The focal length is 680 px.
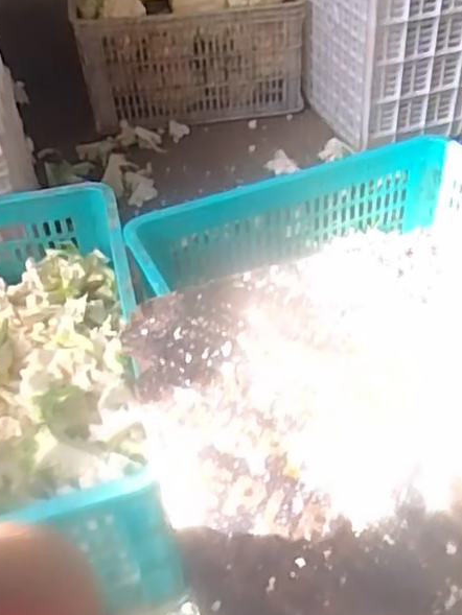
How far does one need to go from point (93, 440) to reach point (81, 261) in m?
0.270

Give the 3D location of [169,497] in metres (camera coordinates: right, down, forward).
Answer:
(-0.045, 0.143, 0.513)

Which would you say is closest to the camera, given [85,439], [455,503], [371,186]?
[455,503]

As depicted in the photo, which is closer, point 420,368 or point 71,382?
point 420,368

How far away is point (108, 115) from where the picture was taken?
165.9 centimetres

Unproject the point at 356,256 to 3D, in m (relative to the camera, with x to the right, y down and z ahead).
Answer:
(0.136, -0.055, 0.719)

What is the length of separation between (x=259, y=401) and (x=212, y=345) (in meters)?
0.079

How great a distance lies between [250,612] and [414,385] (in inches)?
9.35

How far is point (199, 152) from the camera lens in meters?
1.627

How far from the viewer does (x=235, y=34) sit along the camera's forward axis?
1557 millimetres

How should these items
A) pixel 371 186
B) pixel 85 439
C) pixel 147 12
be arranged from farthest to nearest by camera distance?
1. pixel 147 12
2. pixel 371 186
3. pixel 85 439

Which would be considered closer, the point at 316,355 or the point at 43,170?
the point at 316,355

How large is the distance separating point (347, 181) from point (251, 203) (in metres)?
0.158

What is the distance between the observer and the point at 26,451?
863mm

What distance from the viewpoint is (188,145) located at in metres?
1.661

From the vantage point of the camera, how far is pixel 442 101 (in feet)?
4.957

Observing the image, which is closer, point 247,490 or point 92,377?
point 247,490

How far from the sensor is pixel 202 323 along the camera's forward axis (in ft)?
2.125

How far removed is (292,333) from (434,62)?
104.2 centimetres

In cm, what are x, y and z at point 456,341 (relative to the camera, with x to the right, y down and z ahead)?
(21.1, 3.2, 61.8)

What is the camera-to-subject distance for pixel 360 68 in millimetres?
1444

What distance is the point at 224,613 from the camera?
45.0 centimetres

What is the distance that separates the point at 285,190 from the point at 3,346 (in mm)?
455
